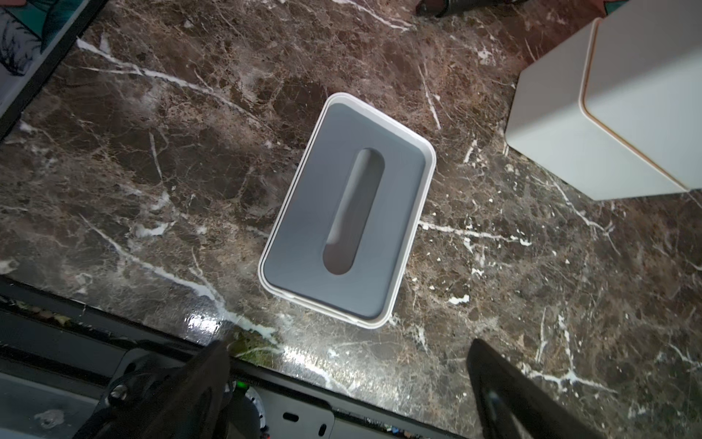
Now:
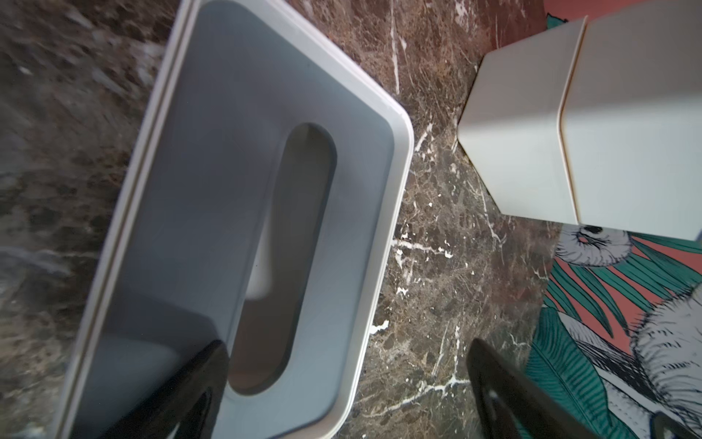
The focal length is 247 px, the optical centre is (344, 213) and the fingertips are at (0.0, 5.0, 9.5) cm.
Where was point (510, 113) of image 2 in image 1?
[543, 112]
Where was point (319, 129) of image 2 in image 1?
[375, 151]
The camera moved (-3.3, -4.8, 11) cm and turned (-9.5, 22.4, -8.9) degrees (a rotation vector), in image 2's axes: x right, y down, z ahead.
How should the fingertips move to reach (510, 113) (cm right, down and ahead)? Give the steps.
Match in image 1: (543, 112)
Lens distortion: small
Without the rotation = (543, 112) rotated by (9.5, -22.4, 8.9) degrees = (438, 109)
Parallax in x = 438 - 510 = -72 px
Pixels from centre = 438 - 344 = 94 px
Depth = (focal length × move right - pixels from centre × move ahead) / parallax = (247 × (-3.3) - 94 × 11) / (-72) = (-815.1 - 1034) / (-72) = -1849.1 / (-72) = 25.7 cm
Right of the camera ≈ 17.4 cm
Down from the camera ≈ -9.7 cm
Offset = (right, down, depth) - fingertips = (17.4, -9.7, 25.7) - (0.0, 5.0, 9.5) = (17.4, -14.7, 16.2) cm
Is that point where the fingertips would close? no
